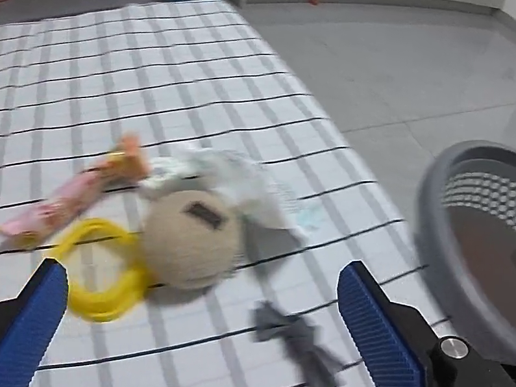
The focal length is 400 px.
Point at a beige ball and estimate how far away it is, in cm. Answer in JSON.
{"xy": [190, 232], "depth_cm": 23.9}
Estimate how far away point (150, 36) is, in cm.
52.5
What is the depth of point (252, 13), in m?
1.694
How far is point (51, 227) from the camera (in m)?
0.273
